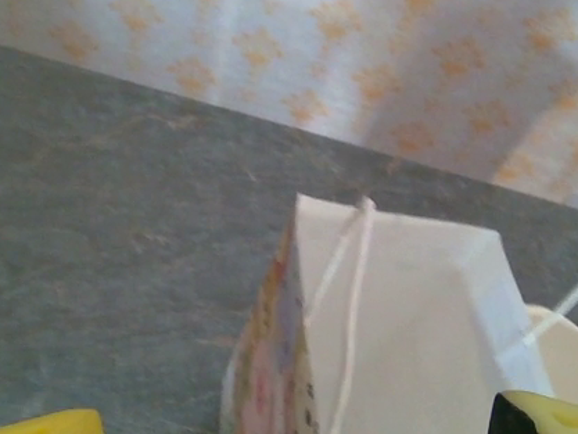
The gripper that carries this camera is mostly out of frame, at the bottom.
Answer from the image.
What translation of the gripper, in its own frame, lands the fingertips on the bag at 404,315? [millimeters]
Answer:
73 mm right; 146 mm down; 233 mm forward
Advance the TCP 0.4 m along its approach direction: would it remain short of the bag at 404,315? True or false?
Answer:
false
